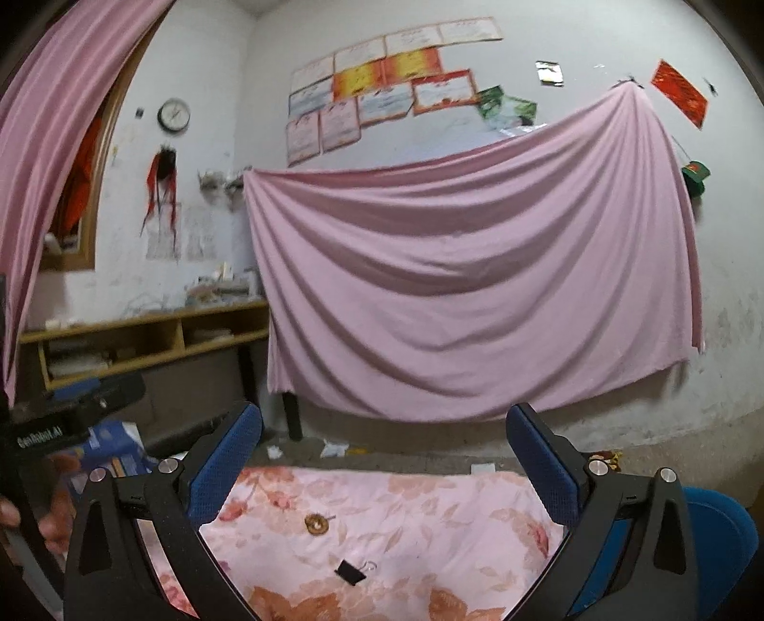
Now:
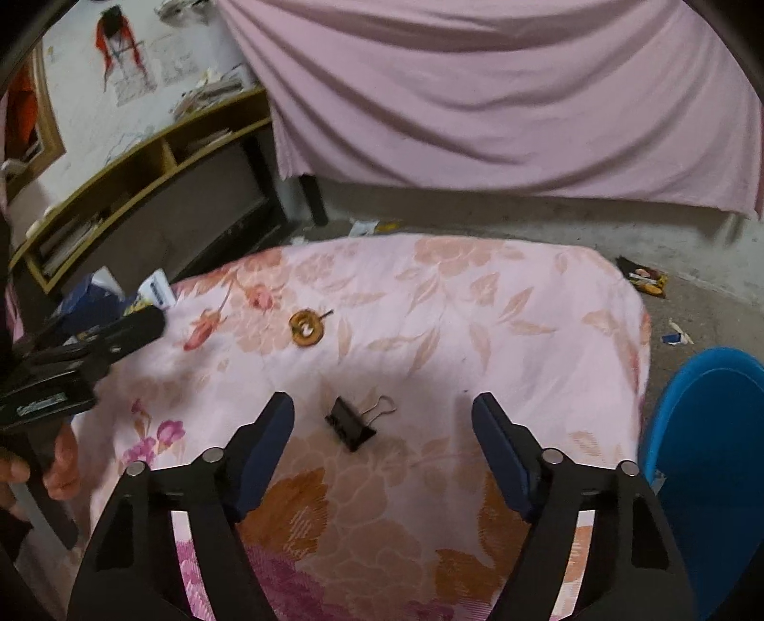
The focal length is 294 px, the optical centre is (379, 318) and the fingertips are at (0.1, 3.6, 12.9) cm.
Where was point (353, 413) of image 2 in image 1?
[353, 568]
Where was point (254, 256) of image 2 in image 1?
[270, 470]
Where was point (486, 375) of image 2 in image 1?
[429, 549]
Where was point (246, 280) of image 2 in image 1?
[267, 486]
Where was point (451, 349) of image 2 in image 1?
[409, 538]
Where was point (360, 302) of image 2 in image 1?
[352, 512]
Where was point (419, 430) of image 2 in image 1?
[391, 576]
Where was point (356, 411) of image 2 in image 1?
[354, 566]
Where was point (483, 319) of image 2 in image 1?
[429, 522]
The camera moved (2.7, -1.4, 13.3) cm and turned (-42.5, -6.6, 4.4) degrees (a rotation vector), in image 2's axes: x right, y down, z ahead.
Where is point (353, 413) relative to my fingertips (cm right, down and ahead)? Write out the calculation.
Same point in image 1: (353, 568)
Lens distortion: too large to triangulate
Estimated depth ≈ 13.6 cm
Right of the camera ≈ -1.2 cm
Down from the camera ≈ 4.6 cm
From the fingertips = (right, down, depth) − fingertips = (-1.2, 4.6, 13.6) − (0.1, 3.6, 12.9) = (-1.3, 1.0, 0.7) cm
Would the fingertips close on that exact spot? maybe
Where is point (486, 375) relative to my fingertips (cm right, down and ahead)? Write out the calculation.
Same point in image 1: (429, 549)
Lens distortion: too large to triangulate
Estimated depth ≈ 13.6 cm
Right of the camera ≈ 5.3 cm
Down from the camera ≈ 2.8 cm
From the fingertips = (right, down, depth) − fingertips = (5.3, 2.8, 13.6) − (0.1, 3.6, 12.9) = (5.2, -0.8, 0.7) cm
Would the fingertips close on that exact spot? no
